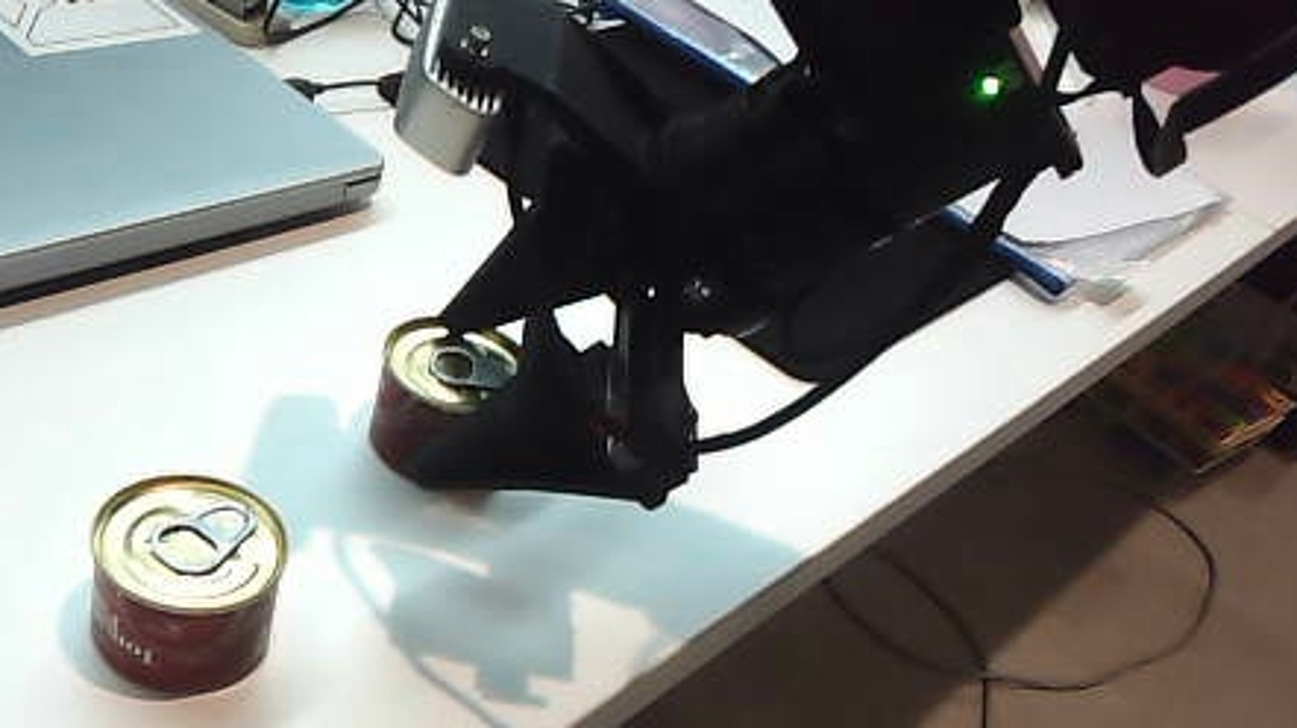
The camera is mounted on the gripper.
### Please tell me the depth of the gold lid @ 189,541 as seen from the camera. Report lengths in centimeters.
37.2 centimeters

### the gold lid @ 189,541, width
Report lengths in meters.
0.053 meters

